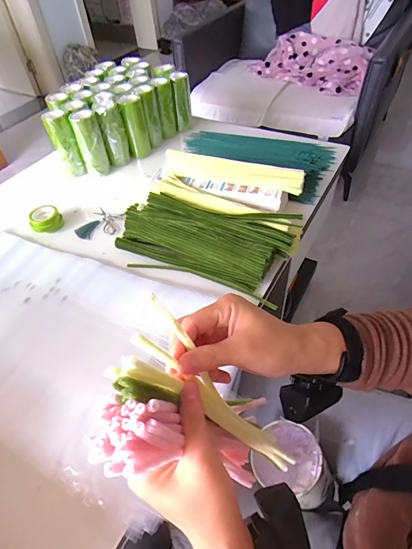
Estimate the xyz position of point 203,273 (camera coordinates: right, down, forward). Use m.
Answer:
(-0.004, -0.002, 0.629)

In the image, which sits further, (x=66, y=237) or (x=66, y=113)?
(x=66, y=113)

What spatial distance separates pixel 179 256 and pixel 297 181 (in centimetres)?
28.5

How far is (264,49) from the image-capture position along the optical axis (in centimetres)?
199.6

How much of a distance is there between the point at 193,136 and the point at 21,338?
0.74 metres

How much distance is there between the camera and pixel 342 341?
30.0 centimetres

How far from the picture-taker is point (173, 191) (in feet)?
2.34

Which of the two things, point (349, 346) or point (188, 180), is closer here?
point (349, 346)

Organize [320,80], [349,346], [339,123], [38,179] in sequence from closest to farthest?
[349,346] → [38,179] → [339,123] → [320,80]

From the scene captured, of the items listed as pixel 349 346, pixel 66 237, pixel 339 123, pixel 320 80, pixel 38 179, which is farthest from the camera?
pixel 320 80

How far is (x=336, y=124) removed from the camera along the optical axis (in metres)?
1.40

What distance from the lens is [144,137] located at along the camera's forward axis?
0.95m

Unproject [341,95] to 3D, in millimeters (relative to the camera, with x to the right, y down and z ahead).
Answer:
(589, -776, 1477)

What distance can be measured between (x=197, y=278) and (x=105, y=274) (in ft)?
0.57

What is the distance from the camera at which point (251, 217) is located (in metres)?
0.64

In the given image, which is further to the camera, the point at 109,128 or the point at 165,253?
the point at 109,128

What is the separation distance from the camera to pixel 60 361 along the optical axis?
523mm

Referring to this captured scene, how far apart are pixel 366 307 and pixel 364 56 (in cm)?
107.7

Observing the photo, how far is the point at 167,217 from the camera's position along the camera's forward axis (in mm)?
662

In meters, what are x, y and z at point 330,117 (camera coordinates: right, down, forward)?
(0.523, -0.660, 1.432)

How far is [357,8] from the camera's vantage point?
5.300 ft

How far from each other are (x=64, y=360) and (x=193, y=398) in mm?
352

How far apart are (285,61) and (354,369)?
1.76m
